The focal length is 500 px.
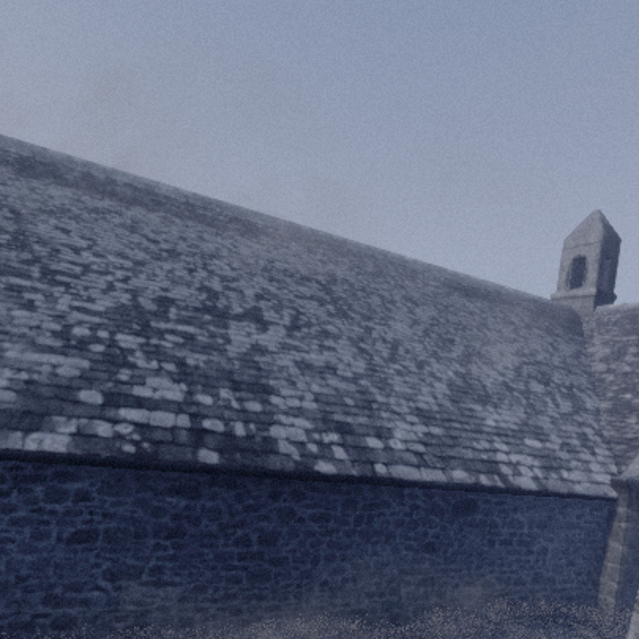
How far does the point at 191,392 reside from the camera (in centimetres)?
815

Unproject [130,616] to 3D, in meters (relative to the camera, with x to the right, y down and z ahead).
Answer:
(-2.73, 4.29, 6.59)

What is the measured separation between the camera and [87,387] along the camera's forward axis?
723 cm

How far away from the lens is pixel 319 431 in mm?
8837

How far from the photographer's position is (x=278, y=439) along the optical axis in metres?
8.22

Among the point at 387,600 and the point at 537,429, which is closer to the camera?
the point at 387,600

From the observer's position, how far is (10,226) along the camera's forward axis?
9.71 metres

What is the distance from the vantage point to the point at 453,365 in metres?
13.1

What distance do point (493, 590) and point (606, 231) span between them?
16.5m

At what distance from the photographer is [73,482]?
6384mm

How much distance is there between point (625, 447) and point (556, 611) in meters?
4.94

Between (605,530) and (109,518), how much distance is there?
36.4 ft

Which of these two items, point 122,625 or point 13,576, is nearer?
point 13,576

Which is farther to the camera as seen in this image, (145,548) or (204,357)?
(204,357)

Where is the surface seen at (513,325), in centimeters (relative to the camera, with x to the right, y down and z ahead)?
(620, 34, 1707)

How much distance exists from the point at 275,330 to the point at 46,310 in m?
4.46

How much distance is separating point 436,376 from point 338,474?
4.87 metres

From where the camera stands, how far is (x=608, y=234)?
70.7 feet

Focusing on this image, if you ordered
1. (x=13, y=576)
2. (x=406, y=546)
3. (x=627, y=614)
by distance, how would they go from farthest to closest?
(x=627, y=614), (x=406, y=546), (x=13, y=576)

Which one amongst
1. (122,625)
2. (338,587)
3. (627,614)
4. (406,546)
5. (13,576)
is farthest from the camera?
(627,614)

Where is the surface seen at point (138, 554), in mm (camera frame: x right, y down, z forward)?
(-2618, 3405, 6714)

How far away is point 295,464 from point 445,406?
473 centimetres

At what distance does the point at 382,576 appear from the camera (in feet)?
28.7
